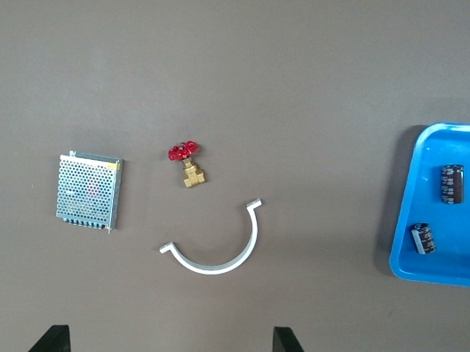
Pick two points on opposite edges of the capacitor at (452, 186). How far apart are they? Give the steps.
Physical size ≈ 6.4 cm
Endpoints: (452, 164), (452, 204)
Size in the image = 204 - 164 = 40 px
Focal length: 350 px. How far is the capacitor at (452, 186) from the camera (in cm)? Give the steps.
Depth = focal length × physical size / size in the image = 350 × 6.4 / 40 = 56.0 cm
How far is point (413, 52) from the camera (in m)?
0.544
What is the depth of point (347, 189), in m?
0.596
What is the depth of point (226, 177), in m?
0.607
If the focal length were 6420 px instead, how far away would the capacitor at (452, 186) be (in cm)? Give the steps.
Depth = focal length × physical size / size in the image = 6420 × 6.4 / 40 = 1027.2 cm
